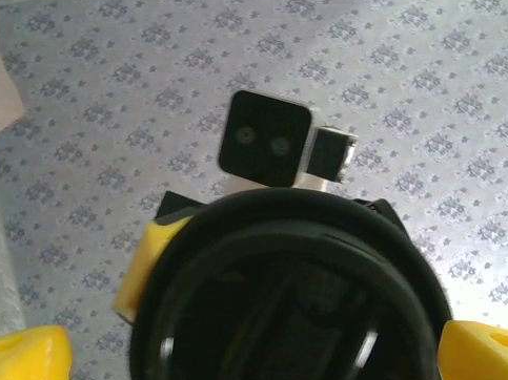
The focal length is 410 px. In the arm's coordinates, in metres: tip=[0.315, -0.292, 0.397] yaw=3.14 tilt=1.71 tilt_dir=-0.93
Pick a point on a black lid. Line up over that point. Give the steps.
Black lid: at (288, 326)
Where the gripper would land: (251, 345)
Offset right in the picture ≈ -0.001 m
Offset up in the picture ≈ 0.004 m
Picture right, in the arm's axes = (cos(yaw), sin(yaw)) = (cos(3.14), sin(3.14)) = (-1.000, 0.002)
Picture up, in the arm's axes = (-sin(yaw), cos(yaw)) = (-0.002, -1.000)
Move = offset right × picture right + offset up × picture up = -0.001 × (-1.000, 0.002) + 0.004 × (-0.002, -1.000) = (0.001, -0.004) m
Goal = tip + move = (0.315, -0.292) + (0.001, -0.004) = (0.316, -0.296) m
Length of the move = √(0.001² + (-0.004)²) = 0.004 m
Lined up to begin with (within 0.02 m)? 0.004 < 0.02, so yes
